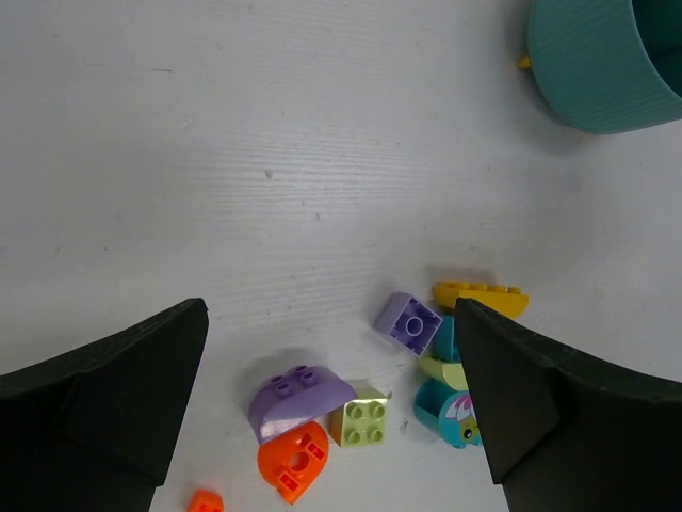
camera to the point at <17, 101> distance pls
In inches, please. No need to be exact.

The depth is 8 in.

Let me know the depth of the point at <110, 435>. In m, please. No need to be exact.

Somewhere near 0.09 m.

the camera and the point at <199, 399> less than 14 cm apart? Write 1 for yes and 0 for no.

0

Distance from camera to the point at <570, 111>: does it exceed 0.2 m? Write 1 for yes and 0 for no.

1

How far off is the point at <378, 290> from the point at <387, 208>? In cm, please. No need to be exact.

approx 6 cm

